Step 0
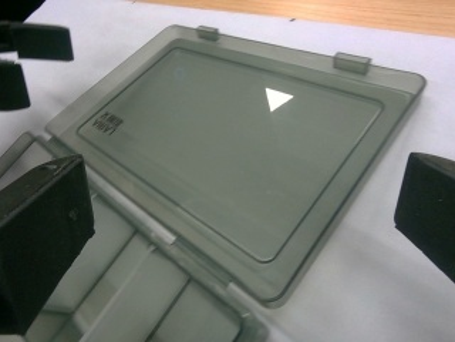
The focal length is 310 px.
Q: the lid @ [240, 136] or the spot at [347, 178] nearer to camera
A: It looks like the spot at [347, 178] is nearer.
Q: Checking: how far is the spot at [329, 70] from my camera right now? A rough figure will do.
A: The spot at [329, 70] sits about 193mm away.
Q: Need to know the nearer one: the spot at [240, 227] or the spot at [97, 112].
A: It's the spot at [240, 227].
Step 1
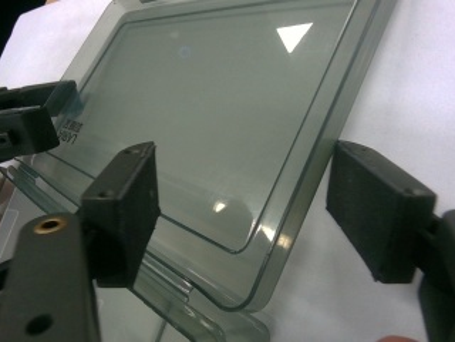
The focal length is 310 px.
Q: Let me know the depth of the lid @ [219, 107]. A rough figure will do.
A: I'd say 151mm.
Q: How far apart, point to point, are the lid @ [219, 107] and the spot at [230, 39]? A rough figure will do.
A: About 40mm.
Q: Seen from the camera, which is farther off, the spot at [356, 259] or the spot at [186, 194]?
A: Farther: the spot at [186, 194]
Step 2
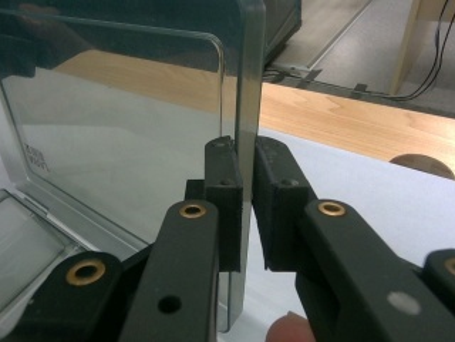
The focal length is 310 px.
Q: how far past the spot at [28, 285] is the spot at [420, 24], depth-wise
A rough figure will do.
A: Just about 1083mm.
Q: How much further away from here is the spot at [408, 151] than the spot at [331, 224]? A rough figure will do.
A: The spot at [408, 151] is 211mm farther back.
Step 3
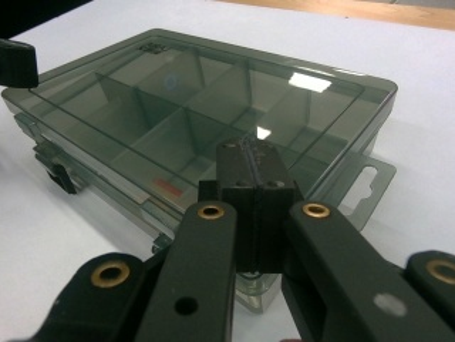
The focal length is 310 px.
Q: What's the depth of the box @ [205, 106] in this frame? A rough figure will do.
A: I'd estimate 182mm.
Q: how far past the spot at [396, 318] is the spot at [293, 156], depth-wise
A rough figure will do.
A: Depth difference is 99mm.
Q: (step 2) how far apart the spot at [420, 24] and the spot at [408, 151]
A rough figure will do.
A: Estimated: 1342mm.
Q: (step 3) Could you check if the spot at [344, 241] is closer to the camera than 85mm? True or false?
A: true
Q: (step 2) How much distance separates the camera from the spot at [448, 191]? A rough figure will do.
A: Approximately 214mm.
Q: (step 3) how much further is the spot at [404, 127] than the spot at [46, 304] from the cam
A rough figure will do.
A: The gap is 53mm.
